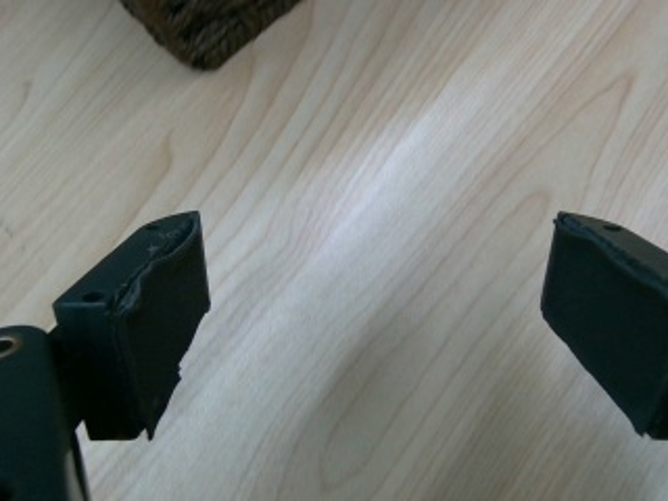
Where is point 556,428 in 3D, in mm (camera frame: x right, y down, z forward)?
(58, 46, 115)

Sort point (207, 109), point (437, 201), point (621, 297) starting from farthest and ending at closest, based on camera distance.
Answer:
point (207, 109), point (437, 201), point (621, 297)

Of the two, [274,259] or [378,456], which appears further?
[274,259]

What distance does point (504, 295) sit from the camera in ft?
0.428

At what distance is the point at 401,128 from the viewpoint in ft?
0.520

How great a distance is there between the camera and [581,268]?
3.39 inches

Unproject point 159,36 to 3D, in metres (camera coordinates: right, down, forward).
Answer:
(-0.073, -0.090, 0.192)

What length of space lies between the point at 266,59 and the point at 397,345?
0.420ft

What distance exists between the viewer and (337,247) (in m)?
0.149

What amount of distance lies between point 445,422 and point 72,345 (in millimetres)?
94

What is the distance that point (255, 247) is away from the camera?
157 mm

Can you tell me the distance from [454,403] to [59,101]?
0.214m

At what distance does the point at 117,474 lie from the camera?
0.459ft

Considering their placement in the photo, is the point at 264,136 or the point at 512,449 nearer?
the point at 512,449

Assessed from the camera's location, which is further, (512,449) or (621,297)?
(512,449)

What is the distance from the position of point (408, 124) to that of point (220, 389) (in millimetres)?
108

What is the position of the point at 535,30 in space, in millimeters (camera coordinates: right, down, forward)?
(72, -79, 160)

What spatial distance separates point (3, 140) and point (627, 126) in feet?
0.837

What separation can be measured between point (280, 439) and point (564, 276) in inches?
3.53

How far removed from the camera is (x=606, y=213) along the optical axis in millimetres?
131

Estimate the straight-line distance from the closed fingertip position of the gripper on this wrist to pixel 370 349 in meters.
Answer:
0.036

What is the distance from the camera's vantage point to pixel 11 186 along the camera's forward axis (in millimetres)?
198

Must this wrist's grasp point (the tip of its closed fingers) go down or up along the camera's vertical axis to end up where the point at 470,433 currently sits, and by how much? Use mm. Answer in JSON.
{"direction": "down", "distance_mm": 47}

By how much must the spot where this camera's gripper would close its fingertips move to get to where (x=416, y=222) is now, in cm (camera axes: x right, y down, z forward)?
(1.4, -1.1, 3.4)

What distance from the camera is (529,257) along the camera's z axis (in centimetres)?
13.2

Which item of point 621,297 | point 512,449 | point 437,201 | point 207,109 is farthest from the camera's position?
point 207,109

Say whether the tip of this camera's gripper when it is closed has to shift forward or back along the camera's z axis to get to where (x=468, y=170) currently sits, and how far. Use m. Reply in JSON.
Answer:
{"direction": "forward", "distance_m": 0.035}
